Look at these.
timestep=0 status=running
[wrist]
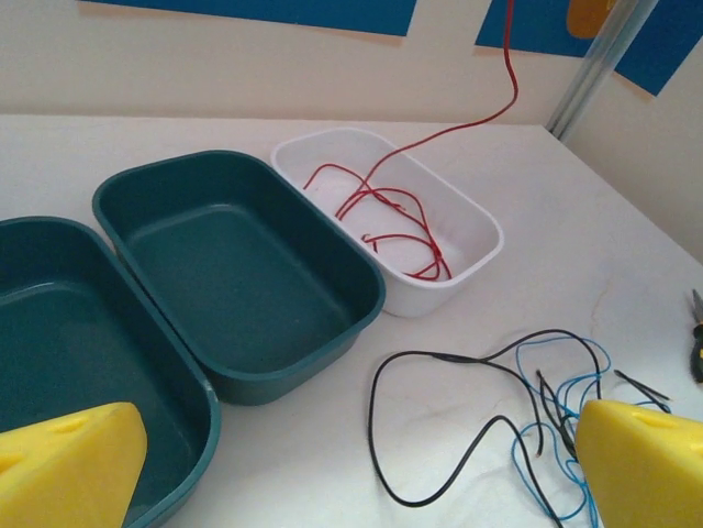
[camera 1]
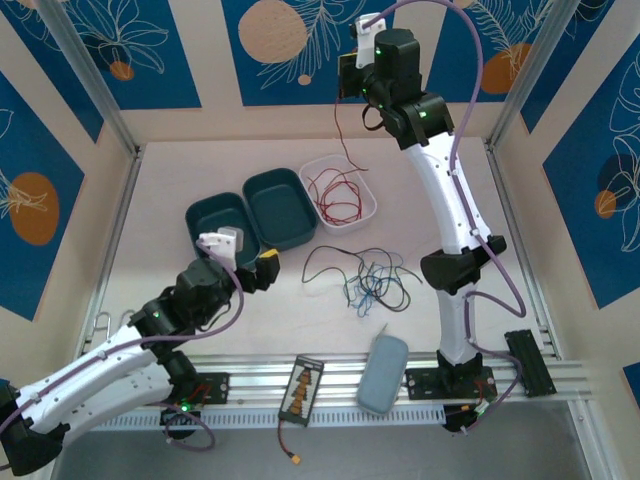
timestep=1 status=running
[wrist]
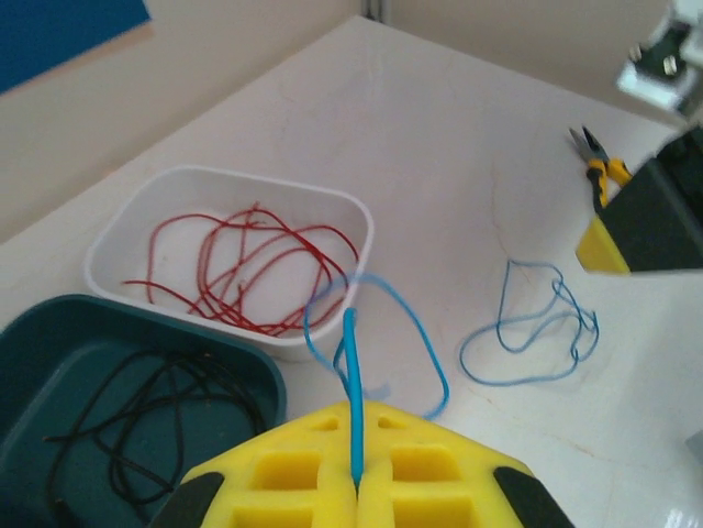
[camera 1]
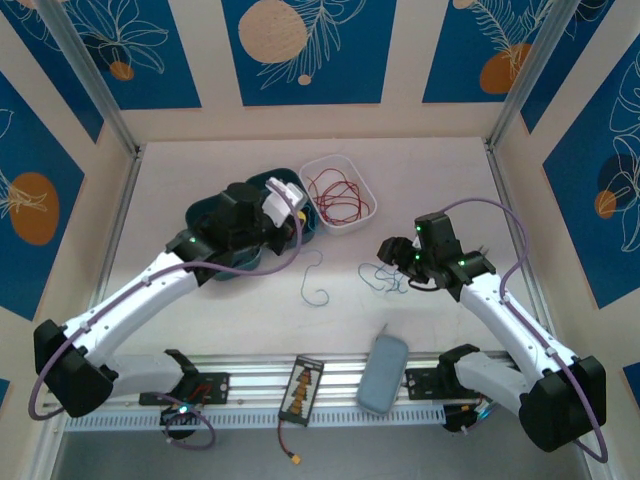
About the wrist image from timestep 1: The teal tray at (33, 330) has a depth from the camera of 354 mm.
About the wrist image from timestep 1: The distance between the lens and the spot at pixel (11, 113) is 437 mm.
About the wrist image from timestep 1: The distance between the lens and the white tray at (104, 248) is 395 mm.
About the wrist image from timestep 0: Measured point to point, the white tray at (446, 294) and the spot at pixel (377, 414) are 126 mm apart.
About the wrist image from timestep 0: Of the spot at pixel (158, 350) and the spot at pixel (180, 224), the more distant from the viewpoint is the spot at pixel (180, 224).
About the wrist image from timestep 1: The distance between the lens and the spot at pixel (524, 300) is 406 mm.
